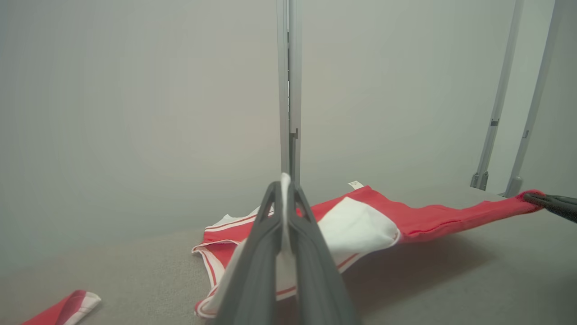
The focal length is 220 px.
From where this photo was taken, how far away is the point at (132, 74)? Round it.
Roughly 53 centimetres
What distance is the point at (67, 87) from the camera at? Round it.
Roughly 49 centimetres
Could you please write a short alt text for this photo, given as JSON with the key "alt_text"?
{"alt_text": "A wrist-camera view of red and white fabric on a pale surface, with gripper fingers in front and metal posts behind."}
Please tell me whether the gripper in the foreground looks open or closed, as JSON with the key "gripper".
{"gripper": "closed"}
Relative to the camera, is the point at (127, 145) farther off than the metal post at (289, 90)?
No
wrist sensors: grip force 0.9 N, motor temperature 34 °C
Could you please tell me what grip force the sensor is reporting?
0.9 N
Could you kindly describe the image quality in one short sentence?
The image looks hazy and slightly soft, with low contrast and dim corners.
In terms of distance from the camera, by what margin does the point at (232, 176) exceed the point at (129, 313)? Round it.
Roughly 44 centimetres
